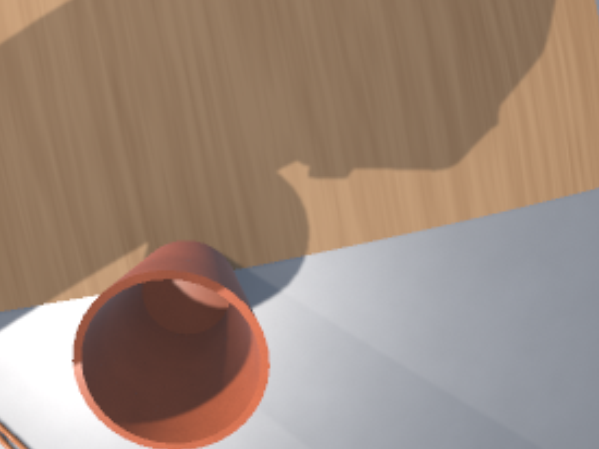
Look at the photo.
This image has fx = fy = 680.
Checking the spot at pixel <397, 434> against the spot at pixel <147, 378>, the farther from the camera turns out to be the spot at pixel <397, 434>.
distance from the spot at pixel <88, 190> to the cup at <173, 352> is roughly 8.0cm
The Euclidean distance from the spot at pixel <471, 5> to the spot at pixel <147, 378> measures 21.2cm.
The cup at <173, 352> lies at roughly 28.6cm from the camera.
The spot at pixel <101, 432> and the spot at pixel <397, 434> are 14.6cm apart.
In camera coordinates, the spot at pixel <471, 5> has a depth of 29.2cm.
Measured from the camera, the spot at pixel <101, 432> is 31.5cm away.
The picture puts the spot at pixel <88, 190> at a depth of 29.2cm.
